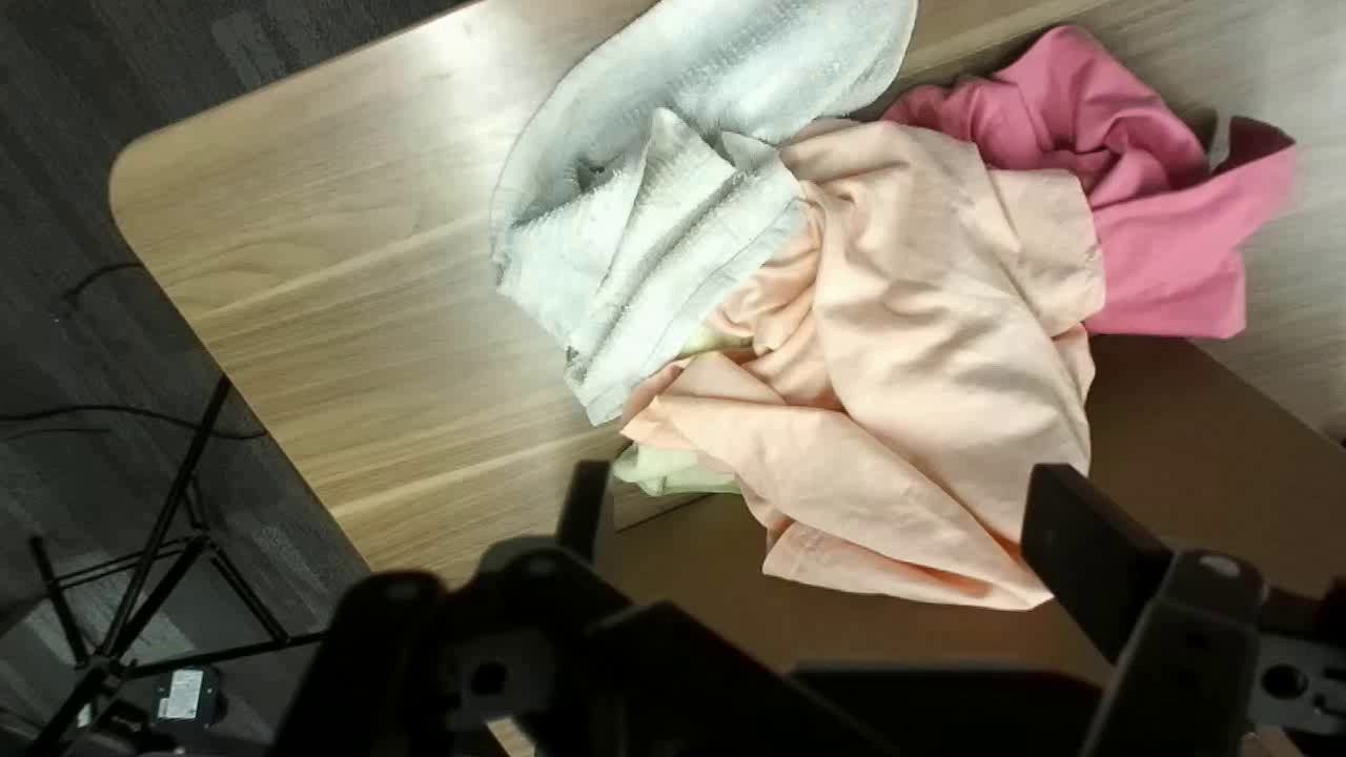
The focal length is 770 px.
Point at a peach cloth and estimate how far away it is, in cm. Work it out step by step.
Position in the image: (880, 418)
Edge pixels: (813, 584), (945, 137)
Size in the image = sqrt((945 - 813)^2 + (584 - 137)^2) = 466 px
Real size ≈ 26.1 cm
Distance from the camera = focal length * real size / size in the image = 770 * 26.1 / 466 = 43.1 cm
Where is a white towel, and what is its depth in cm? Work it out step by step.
Position in the image: (647, 208)
Edge pixels: (592, 53), (785, 242)
Size in the image = sqrt((785 - 592)^2 + (242 - 53)^2) = 270 px
Real size ≈ 15.2 cm
Distance from the camera = focal length * real size / size in the image = 770 * 15.2 / 270 = 43.3 cm
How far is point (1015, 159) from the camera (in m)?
0.443
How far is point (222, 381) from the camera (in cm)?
131.2
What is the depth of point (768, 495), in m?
0.450
